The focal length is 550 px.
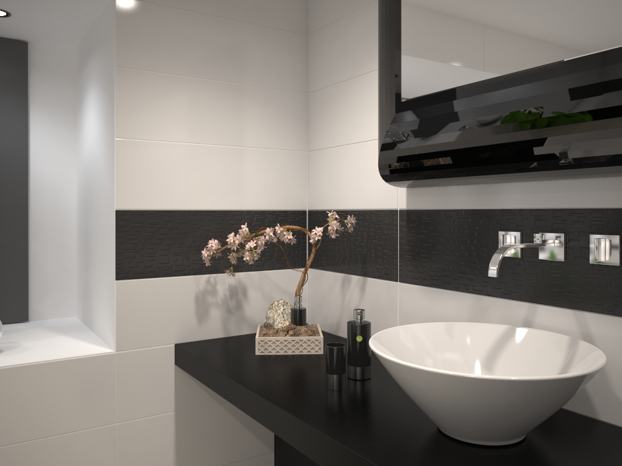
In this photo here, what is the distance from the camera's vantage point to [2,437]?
1.96 metres

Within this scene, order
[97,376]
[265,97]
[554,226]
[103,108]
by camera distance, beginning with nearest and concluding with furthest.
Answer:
1. [554,226]
2. [97,376]
3. [103,108]
4. [265,97]

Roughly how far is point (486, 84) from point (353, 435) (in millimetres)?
955

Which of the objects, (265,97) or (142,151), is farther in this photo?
(265,97)

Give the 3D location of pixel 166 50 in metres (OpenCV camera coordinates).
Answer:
(-0.60, -0.75, 2.23)

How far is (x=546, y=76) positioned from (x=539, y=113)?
0.09 metres

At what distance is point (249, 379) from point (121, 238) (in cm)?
79

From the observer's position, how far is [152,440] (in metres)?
2.25

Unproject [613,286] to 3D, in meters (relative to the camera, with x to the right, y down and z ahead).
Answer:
(0.78, 0.14, 1.42)

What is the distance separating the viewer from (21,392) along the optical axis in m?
1.99

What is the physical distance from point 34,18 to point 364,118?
59.6 inches

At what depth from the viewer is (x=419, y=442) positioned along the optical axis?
1.32 m

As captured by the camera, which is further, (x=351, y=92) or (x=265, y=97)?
(x=265, y=97)

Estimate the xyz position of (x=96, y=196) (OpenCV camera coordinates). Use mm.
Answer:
(-956, -162, 2426)

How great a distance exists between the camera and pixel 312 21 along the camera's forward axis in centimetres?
256

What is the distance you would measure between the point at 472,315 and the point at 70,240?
207 cm

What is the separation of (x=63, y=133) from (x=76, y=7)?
0.77 meters

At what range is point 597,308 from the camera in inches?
57.2

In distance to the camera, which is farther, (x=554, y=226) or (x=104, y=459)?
(x=104, y=459)

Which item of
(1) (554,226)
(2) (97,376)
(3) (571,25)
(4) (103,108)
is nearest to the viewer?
(3) (571,25)

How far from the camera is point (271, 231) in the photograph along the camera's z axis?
2209 millimetres

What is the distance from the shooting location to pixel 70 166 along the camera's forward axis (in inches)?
111

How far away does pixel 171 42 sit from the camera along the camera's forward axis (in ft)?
7.34
